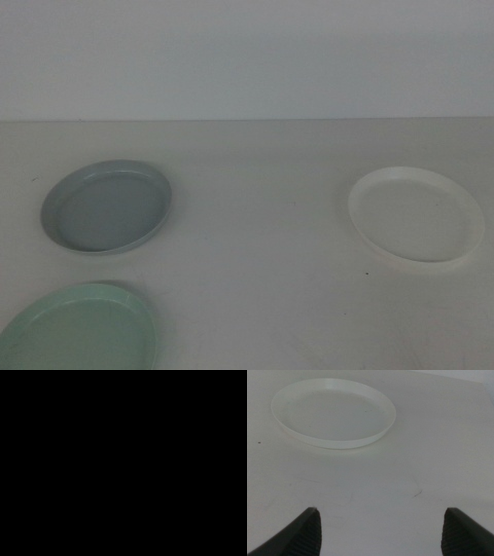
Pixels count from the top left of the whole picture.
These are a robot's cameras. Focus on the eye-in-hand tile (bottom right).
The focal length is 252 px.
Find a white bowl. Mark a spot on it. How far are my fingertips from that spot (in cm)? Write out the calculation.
Where the fingertips would meet: pixel (384, 523), depth ≈ 11.9 cm
White bowl: pixel (333, 411), depth ≈ 40.8 cm
Forward = object depth - fingertip depth = 40.8 - 11.9 = 28.9 cm
Right of the fingertips ≈ -6.7 cm
Down from the fingertips ≈ -10.4 cm
Distance = sqrt(forward^2 + right^2 + down^2) = sqrt(28.9^2 + (-6.7)^2 + (-10.4)^2) = 31.4 cm
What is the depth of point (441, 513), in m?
0.287
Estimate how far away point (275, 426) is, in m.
0.361
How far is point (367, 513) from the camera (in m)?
0.273
